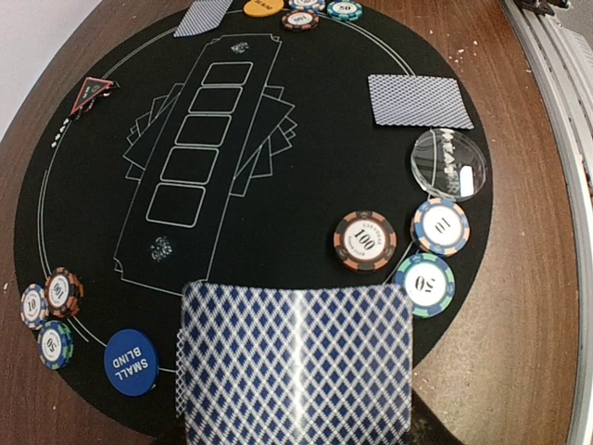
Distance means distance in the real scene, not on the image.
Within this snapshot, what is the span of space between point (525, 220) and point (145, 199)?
0.303m

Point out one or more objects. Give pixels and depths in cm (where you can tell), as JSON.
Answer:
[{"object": "blue button", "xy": [131, 362], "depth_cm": 18.4}, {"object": "clear disc", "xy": [447, 164]}]

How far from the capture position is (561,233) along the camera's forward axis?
0.194 metres

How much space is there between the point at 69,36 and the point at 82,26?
0.030 meters

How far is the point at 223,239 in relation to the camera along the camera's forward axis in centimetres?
21.2

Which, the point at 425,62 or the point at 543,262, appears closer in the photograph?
the point at 543,262

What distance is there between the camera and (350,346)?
0.212 ft

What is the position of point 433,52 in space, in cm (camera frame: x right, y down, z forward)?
(13.0, -18.2, 26.2)

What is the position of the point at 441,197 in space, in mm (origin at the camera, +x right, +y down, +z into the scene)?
(97, -24, 206)

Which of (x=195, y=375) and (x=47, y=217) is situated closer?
(x=195, y=375)

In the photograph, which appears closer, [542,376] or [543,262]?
[542,376]

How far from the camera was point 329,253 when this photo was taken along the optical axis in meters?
0.203

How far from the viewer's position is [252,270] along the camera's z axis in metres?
0.203

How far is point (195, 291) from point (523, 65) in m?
0.387

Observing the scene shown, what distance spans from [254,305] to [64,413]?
10.23 inches

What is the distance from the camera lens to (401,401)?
0.209ft

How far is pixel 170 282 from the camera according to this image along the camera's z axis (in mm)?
205

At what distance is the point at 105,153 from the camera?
25.3 centimetres
